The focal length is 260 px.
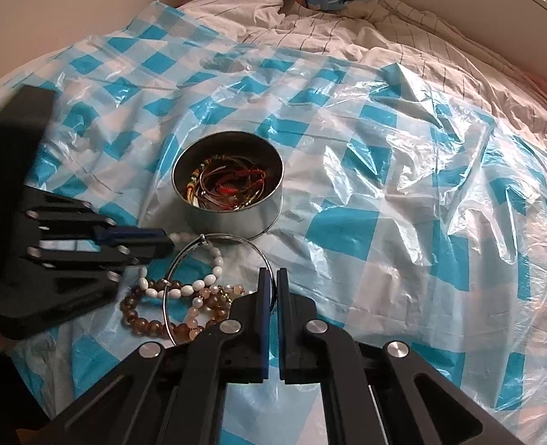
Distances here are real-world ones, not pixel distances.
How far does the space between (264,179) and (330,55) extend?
1.440ft

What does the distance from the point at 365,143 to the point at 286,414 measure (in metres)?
0.296

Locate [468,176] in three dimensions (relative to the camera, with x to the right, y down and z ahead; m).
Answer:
(0.234, -0.053, 0.239)

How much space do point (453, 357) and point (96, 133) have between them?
500 mm

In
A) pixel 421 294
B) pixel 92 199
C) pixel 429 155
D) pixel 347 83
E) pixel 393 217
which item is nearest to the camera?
pixel 421 294

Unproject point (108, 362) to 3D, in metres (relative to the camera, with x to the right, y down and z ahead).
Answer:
(-0.120, 0.103, 0.138)

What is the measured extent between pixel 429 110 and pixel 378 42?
340mm

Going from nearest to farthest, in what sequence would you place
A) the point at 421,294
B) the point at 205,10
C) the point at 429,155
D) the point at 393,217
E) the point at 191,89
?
the point at 421,294 → the point at 393,217 → the point at 429,155 → the point at 191,89 → the point at 205,10

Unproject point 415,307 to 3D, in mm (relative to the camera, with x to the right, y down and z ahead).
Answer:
(109, 67, 169)

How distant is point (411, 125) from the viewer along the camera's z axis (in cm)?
32.5

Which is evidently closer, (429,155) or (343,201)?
(343,201)

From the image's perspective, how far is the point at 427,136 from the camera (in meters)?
0.307

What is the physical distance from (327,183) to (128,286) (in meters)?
0.214

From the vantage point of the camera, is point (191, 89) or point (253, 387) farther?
point (191, 89)

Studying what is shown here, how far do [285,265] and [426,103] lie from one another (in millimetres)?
384

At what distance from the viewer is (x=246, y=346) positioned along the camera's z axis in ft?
0.246

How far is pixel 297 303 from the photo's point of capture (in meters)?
0.096

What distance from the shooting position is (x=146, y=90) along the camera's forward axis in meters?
0.384

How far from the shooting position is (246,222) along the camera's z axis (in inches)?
8.10

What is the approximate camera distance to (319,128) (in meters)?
0.310

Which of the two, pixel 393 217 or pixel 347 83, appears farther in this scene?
pixel 347 83

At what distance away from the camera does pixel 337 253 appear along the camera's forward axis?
0.209 meters

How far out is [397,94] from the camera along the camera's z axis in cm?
38.2
